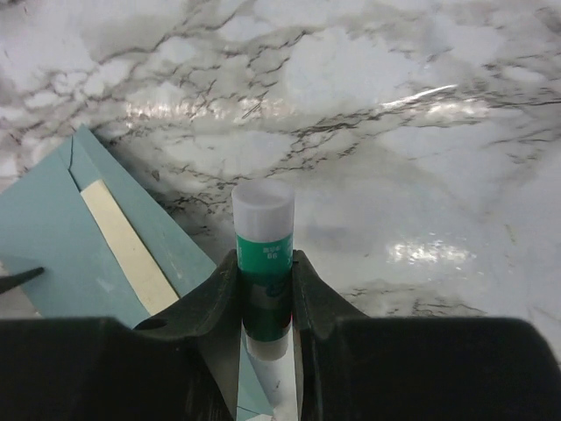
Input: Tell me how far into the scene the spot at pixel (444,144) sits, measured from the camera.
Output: 176 mm
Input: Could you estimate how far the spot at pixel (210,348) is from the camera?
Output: 78 mm
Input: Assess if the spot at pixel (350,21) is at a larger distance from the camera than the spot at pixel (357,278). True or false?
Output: false
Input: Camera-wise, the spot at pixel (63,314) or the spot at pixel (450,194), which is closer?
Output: the spot at pixel (450,194)
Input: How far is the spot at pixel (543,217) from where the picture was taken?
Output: 175 mm
